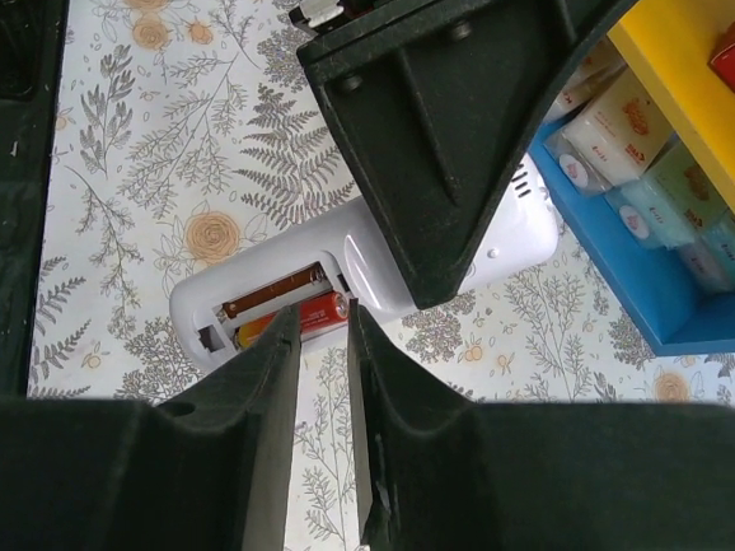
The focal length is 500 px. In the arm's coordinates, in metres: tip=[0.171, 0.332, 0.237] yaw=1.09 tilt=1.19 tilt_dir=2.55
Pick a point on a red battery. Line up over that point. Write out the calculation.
Red battery: pixel (323, 312)
Where the gripper would land: (310, 324)
Gap right in the image: about 0.004 m
Gap up in the image: about 0.004 m
Image right, in the arm's axes = (cos(yaw), sin(yaw)) = (cos(1.09), sin(1.09)) = (0.462, 0.887)
Image up, in the arm's axes = (-sin(yaw), cos(yaw)) = (-0.887, 0.462)
Move = gap right * image right + gap up * image up = 0.004 * (0.462, 0.887) + 0.004 * (-0.887, 0.462) = (-0.002, 0.005) m
Target = tip + move = (0.171, 0.332) + (-0.002, 0.005) = (0.169, 0.337) m
Distance to move = sqrt((-0.002)^2 + 0.005^2) = 0.005 m
Lined up before moving (within 0.02 m)? 0.005 < 0.02, so yes
